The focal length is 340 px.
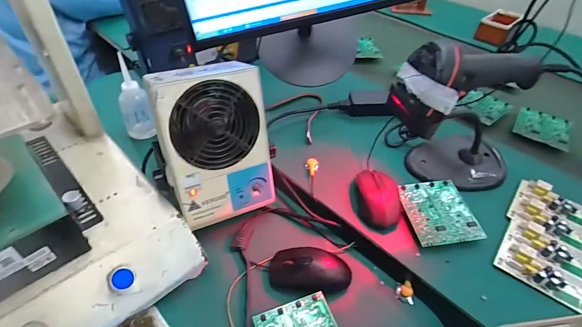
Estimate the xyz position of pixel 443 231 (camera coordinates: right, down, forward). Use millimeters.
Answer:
(214, 95, 480)

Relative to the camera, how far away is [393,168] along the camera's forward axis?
60.0 centimetres

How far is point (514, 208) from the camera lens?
512mm

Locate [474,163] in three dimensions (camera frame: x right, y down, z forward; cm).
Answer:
(30.7, 0.0, 57.3)

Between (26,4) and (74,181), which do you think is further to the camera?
(74,181)

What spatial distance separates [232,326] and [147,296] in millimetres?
112

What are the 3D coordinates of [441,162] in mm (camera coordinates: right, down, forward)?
(258, -2, 586)

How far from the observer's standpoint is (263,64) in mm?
675

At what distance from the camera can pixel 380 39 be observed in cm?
96.2

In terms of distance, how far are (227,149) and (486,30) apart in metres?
0.781

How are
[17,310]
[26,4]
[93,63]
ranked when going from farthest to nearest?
1. [93,63]
2. [26,4]
3. [17,310]

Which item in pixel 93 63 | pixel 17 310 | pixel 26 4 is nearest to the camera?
pixel 17 310

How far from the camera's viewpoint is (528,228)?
1.561ft

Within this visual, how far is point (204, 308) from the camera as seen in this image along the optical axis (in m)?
0.451

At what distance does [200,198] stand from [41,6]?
12.51 inches

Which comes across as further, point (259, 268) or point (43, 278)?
point (259, 268)

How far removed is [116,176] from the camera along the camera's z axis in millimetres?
513

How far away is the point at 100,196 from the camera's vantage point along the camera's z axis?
48.4 centimetres

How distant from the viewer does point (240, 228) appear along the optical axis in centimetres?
54.0

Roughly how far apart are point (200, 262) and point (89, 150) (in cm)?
26.7

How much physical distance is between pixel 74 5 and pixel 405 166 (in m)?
0.968

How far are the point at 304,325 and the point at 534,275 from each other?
300 millimetres
